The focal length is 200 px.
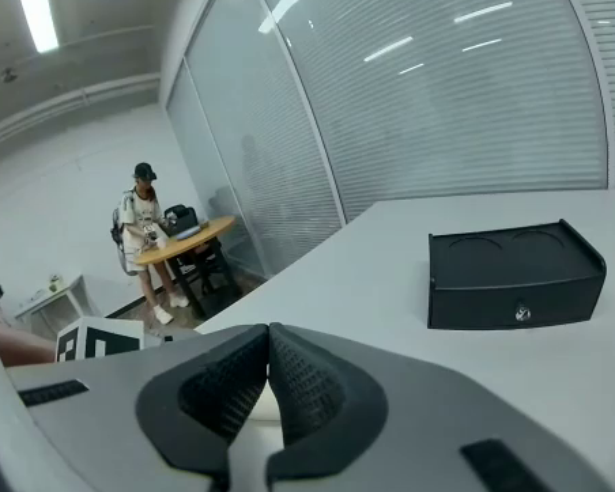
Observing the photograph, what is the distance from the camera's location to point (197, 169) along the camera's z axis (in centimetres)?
218.2

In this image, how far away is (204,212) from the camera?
2726 millimetres

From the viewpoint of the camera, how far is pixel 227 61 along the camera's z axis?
1.042 meters

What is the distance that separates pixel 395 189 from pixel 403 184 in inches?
1.77

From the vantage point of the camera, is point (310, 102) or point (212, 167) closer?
point (310, 102)

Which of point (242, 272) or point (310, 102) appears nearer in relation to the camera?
point (310, 102)

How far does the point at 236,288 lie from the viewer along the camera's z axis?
2031 millimetres

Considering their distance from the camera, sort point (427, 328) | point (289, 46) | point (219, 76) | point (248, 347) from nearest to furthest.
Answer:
point (248, 347) < point (427, 328) < point (289, 46) < point (219, 76)

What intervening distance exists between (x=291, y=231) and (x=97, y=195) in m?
2.615

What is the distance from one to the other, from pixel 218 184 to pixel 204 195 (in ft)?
1.894

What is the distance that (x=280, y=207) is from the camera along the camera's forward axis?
1.449 meters

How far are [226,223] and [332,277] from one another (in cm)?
143.3

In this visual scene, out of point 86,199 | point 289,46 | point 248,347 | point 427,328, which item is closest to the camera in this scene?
point 248,347

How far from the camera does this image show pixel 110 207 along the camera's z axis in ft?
6.187

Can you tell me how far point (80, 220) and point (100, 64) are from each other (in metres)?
2.237

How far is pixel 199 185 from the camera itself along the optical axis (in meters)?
2.391

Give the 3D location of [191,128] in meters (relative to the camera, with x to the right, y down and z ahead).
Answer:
(-1.274, -1.328, 1.840)

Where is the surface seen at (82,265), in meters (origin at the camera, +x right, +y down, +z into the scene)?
(-2.824, 0.350, 1.686)

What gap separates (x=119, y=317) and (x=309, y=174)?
3.042m

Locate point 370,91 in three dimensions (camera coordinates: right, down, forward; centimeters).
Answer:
(27.9, -60.3, 69.6)

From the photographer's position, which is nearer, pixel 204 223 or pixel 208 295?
pixel 204 223

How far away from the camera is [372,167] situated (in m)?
0.871

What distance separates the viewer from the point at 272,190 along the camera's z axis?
1.419 metres
